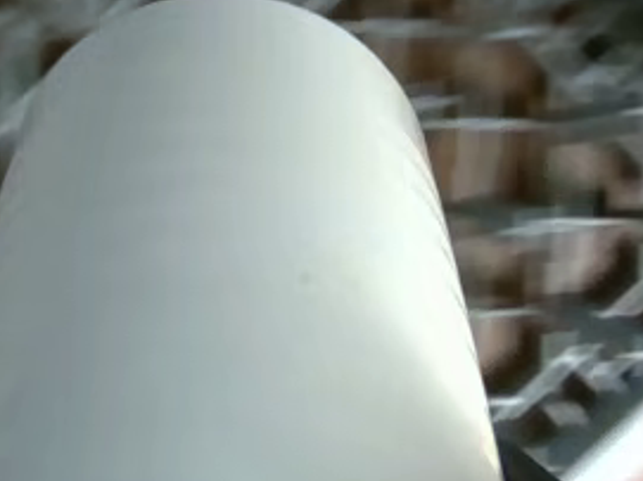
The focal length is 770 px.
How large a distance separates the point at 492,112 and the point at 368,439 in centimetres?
27.5

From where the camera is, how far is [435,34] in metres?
0.33

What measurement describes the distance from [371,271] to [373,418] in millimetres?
18

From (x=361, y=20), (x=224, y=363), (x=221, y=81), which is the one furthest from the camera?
(x=361, y=20)

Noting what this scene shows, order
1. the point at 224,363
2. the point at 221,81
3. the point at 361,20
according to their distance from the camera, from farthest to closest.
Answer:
the point at 361,20 > the point at 221,81 > the point at 224,363

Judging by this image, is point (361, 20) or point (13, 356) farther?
point (361, 20)

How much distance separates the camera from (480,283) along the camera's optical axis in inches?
13.21

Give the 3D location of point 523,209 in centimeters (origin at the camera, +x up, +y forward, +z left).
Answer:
(1.3, 33.4, -8.2)

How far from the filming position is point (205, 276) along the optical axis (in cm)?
7.8

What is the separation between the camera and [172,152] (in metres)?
0.09

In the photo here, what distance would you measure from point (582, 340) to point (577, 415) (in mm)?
31

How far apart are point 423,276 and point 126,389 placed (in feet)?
0.13

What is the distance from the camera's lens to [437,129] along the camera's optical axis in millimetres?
329

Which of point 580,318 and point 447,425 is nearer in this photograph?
point 447,425

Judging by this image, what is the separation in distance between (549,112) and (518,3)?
4.7 centimetres

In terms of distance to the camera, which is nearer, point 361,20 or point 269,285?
point 269,285

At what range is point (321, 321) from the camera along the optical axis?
7.8 cm

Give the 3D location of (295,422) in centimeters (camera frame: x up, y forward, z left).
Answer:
(-1.6, 7.1, 0.3)

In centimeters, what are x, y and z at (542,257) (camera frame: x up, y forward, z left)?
(-0.6, 33.5, -8.9)

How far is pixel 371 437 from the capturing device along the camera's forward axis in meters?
0.07

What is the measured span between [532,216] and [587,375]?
69 mm

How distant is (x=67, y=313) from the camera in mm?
77

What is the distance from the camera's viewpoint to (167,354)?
72 mm
